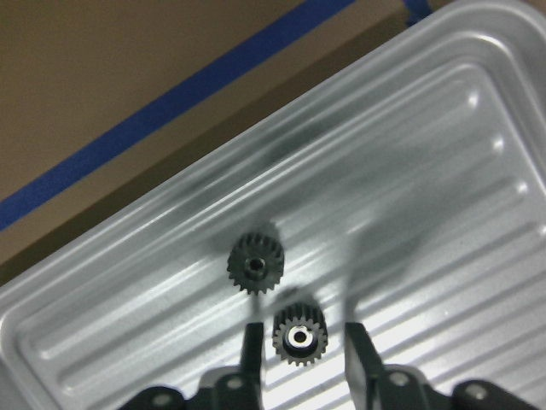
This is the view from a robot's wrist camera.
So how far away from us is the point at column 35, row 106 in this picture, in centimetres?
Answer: 15.6 centimetres
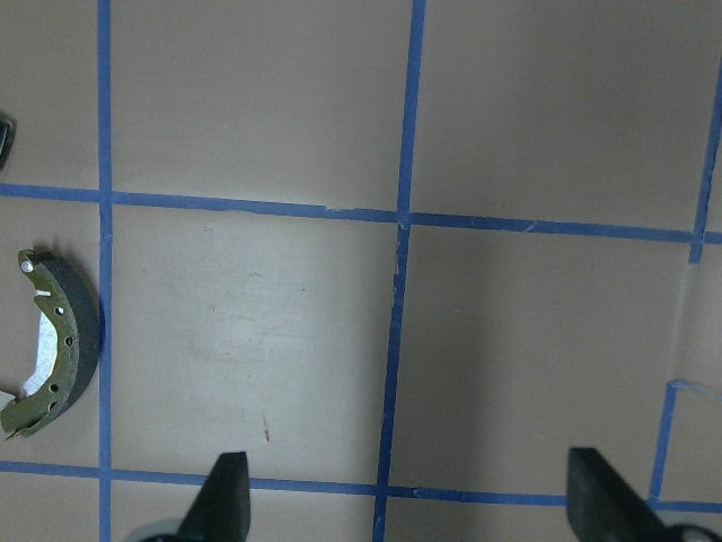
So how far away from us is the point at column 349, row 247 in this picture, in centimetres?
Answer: 42.7 centimetres
